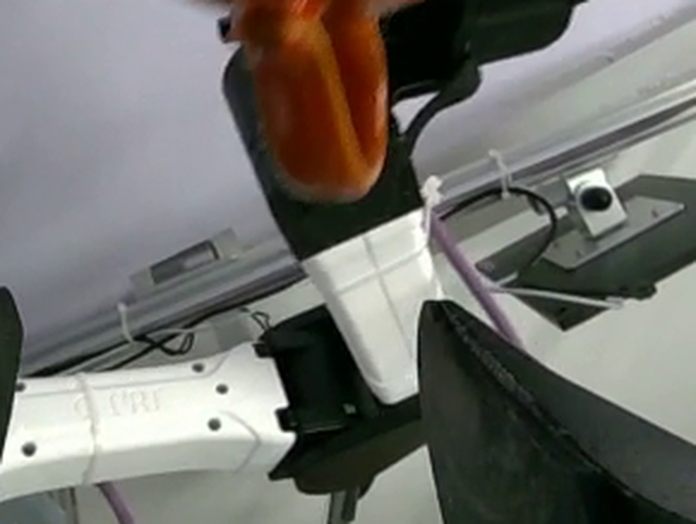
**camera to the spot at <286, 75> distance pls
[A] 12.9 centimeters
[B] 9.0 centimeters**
A

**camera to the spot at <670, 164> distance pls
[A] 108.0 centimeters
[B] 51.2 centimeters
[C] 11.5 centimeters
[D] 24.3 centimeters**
A

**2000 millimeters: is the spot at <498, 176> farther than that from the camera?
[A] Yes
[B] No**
B

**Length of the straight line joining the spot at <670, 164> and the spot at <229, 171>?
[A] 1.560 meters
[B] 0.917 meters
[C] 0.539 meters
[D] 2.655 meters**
C

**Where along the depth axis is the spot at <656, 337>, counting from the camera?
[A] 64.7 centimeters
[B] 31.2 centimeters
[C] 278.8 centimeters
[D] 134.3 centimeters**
D

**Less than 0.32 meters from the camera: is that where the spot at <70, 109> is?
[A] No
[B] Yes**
A

